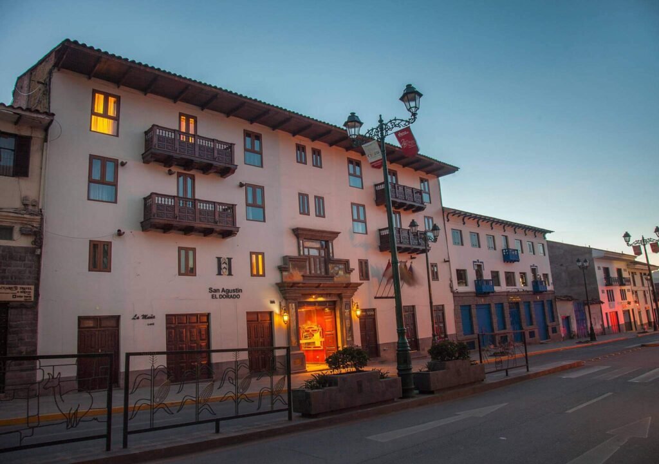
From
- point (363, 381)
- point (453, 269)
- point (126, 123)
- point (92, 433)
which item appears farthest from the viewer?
point (453, 269)

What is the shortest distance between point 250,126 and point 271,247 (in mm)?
6604

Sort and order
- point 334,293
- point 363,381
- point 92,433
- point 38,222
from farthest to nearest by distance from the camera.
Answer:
1. point 334,293
2. point 38,222
3. point 363,381
4. point 92,433

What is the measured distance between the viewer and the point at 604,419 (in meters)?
8.72

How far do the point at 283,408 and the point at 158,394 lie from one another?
299cm

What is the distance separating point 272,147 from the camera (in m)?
25.6

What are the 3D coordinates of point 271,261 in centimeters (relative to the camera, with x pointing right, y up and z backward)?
(-301, -155, -2395)

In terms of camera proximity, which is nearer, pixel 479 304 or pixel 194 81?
pixel 194 81

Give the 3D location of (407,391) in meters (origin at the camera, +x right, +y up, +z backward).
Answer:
(1.93, -3.97, -11.57)

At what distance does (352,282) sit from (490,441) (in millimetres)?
19906

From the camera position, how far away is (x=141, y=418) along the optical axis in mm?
11203

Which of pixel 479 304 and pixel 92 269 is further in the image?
pixel 479 304

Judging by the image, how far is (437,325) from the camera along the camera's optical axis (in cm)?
3331

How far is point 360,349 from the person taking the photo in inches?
439

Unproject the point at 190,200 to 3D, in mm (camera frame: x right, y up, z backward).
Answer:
(-6190, 1415, -20609)

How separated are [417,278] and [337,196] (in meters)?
8.74

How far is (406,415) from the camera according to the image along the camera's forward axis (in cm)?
1006

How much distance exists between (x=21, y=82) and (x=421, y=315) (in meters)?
26.3

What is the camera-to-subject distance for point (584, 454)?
6.49 m

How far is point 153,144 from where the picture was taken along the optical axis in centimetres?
1983

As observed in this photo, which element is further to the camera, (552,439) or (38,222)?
(38,222)

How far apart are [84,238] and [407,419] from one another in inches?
573

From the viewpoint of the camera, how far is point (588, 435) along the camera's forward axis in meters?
7.50
